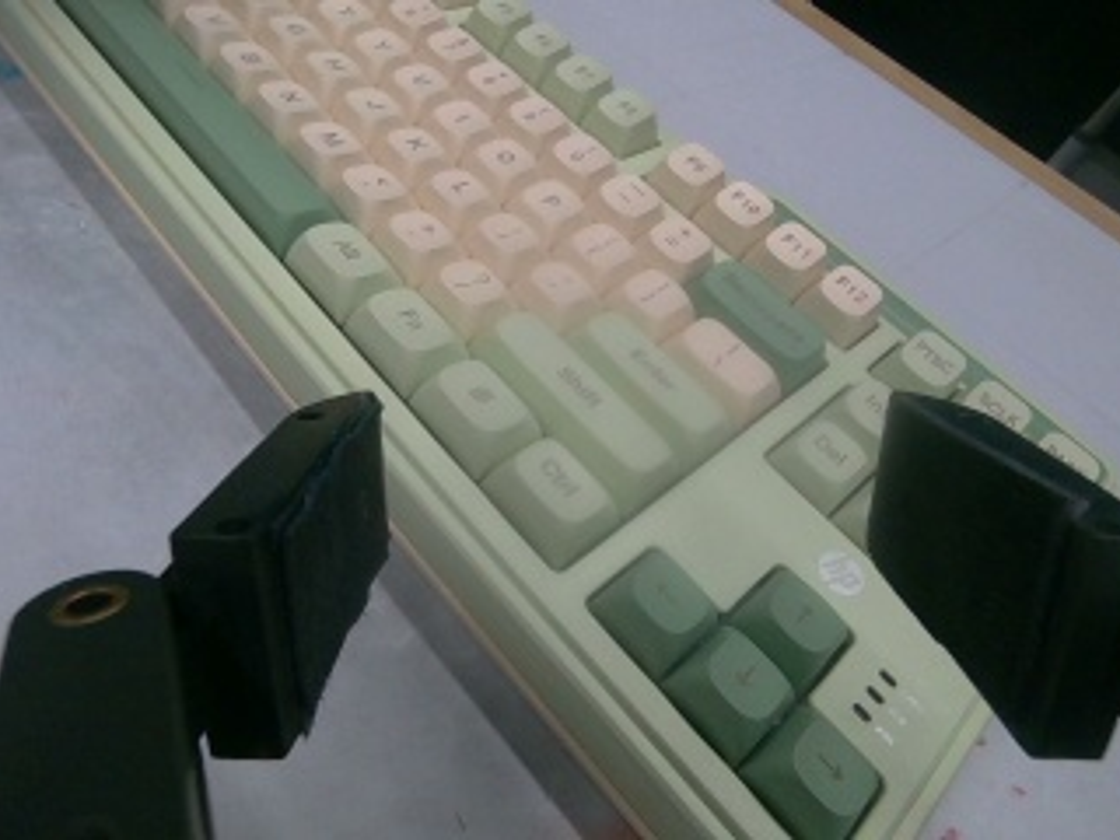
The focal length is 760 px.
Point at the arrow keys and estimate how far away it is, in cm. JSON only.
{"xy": [736, 645], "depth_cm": 13.3}
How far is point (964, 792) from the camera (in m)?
0.162
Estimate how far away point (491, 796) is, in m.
0.134
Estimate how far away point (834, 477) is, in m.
0.165
